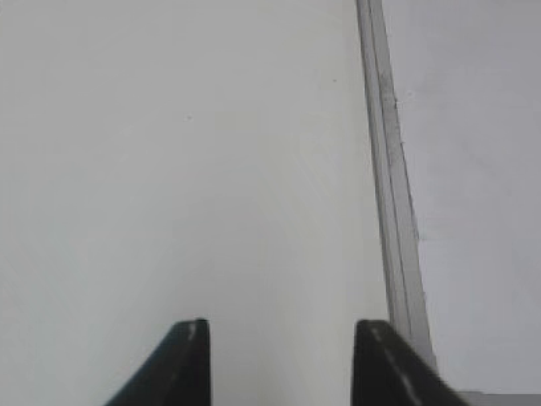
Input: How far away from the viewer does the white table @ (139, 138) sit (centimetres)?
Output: 46.9 centimetres
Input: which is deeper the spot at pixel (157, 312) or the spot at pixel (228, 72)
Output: the spot at pixel (228, 72)
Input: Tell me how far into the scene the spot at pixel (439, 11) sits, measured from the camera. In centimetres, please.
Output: 52.6 centimetres
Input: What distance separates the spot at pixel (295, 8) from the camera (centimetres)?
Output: 54.8 centimetres
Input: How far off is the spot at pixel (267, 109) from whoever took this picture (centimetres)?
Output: 47.7 centimetres
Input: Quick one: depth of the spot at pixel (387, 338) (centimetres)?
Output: 10.9 centimetres
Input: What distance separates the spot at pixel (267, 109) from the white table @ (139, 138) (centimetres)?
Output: 9.5 centimetres
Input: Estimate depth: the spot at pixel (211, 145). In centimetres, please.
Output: 45.9 centimetres
